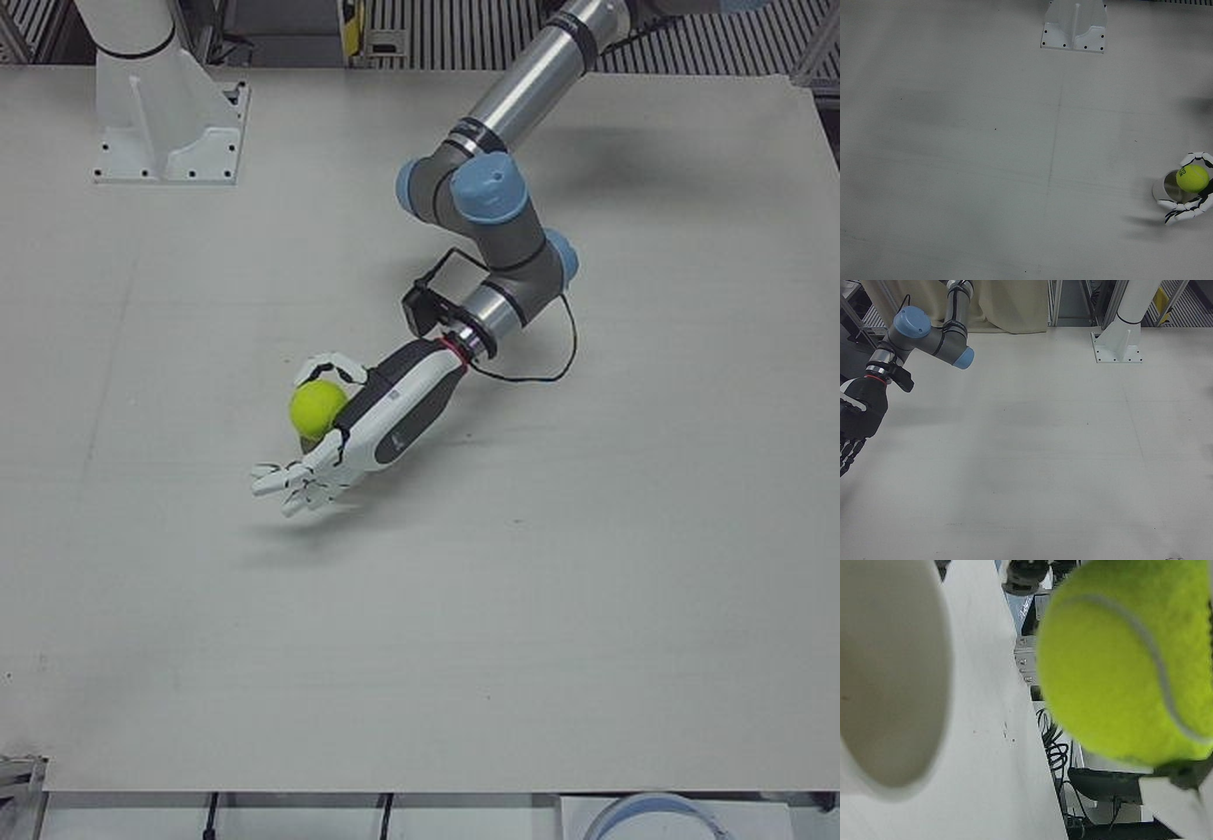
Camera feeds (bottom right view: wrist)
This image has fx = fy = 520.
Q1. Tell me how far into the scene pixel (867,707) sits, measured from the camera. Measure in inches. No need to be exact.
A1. Roughly 8 inches from the viewpoint.

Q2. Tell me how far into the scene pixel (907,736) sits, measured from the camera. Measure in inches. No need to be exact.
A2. Roughly 8 inches from the viewpoint.

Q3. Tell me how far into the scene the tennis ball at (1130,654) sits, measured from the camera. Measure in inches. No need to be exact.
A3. Roughly 4 inches from the viewpoint.

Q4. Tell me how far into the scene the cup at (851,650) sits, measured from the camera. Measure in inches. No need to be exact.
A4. Roughly 8 inches from the viewpoint.

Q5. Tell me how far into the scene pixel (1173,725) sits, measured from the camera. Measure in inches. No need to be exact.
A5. Roughly 4 inches from the viewpoint.

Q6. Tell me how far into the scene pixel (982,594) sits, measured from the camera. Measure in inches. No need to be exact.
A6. Roughly 21 inches from the viewpoint.

